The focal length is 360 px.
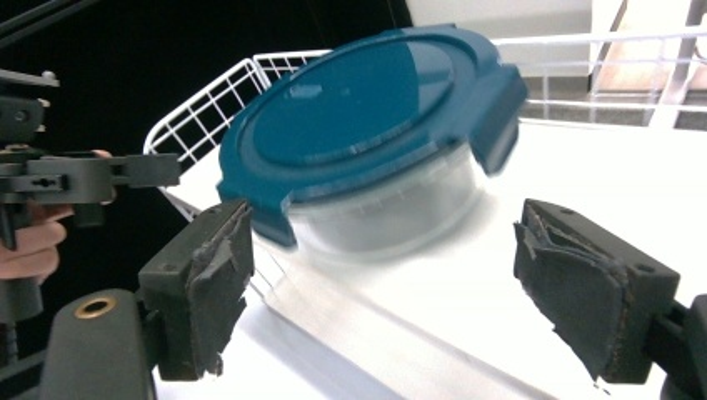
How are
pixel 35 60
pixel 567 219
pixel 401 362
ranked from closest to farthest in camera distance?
pixel 567 219 → pixel 401 362 → pixel 35 60

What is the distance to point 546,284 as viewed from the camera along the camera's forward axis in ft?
0.277

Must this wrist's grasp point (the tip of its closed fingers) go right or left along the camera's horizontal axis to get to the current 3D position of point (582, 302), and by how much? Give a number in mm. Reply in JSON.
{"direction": "right", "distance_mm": 39}

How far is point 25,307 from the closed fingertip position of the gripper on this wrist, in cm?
31.6

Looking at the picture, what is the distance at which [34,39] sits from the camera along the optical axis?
2.680 ft

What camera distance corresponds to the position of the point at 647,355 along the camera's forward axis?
6.9cm

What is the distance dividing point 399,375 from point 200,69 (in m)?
1.049

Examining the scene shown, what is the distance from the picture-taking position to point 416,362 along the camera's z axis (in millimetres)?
333

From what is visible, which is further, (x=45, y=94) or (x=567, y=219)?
(x=45, y=94)

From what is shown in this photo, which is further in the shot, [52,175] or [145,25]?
[145,25]

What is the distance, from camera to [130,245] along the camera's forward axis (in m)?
1.011

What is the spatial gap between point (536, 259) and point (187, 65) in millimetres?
1167

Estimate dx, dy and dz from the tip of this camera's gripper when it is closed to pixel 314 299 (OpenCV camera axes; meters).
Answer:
(-0.054, 0.111, 0.314)

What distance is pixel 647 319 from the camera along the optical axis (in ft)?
0.215

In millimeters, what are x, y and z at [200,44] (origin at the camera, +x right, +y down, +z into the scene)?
(-445, -455, 1055)

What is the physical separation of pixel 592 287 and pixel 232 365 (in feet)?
1.401

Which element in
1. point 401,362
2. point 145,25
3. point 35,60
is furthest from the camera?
point 145,25

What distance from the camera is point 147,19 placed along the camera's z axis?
0.948 m

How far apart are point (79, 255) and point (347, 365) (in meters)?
0.905

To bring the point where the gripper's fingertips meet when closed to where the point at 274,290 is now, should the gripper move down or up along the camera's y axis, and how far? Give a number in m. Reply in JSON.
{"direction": "down", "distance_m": 0.109}

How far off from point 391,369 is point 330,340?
0.074m

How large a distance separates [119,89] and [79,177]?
939 mm

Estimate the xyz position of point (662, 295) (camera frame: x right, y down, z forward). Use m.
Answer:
(0.055, 0.017, 0.063)

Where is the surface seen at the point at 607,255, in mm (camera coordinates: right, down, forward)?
(48, 11, 68)

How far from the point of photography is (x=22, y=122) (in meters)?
0.259

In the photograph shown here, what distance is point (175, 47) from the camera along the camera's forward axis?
1013 millimetres

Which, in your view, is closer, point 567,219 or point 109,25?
point 567,219
